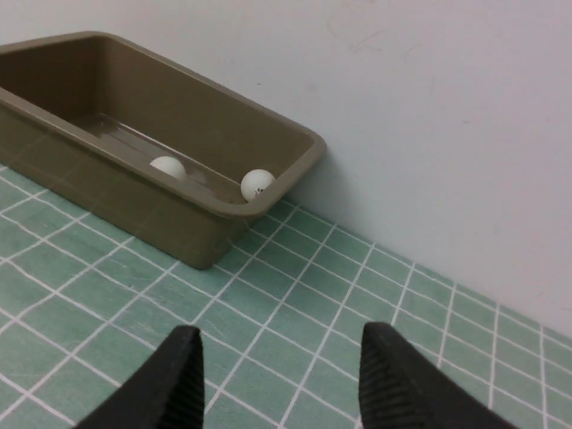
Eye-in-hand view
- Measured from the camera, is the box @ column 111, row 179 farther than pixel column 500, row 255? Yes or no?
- No.
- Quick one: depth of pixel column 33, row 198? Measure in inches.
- 19.3 inches from the camera.
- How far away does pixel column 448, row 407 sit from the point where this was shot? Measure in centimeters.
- The camera is 8.0 centimeters from pixel column 448, row 407.
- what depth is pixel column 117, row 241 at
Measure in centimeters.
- Estimated at 46.7 centimeters.
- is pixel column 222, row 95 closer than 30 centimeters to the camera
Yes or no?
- No.
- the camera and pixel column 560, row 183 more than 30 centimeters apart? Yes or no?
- Yes.
